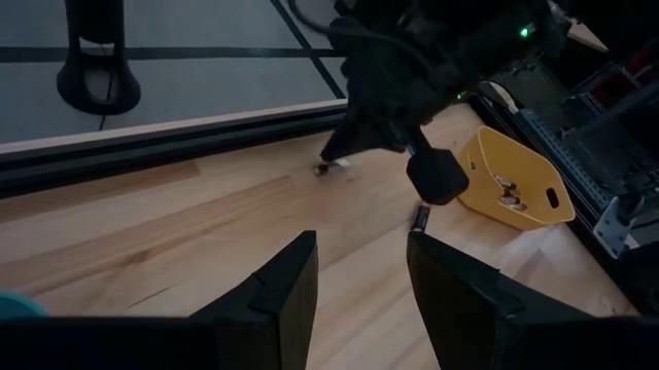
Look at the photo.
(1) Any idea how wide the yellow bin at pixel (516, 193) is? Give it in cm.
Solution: 16 centimetres
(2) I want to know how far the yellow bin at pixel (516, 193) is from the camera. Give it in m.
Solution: 0.48 metres
